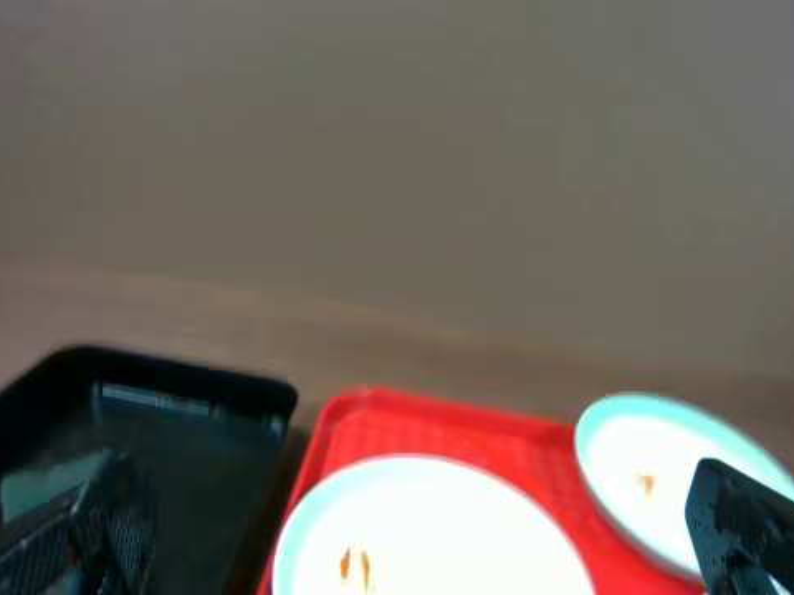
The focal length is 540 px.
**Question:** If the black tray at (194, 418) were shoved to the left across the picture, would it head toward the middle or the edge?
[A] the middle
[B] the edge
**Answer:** B

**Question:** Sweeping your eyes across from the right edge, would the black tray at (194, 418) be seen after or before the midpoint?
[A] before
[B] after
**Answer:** B

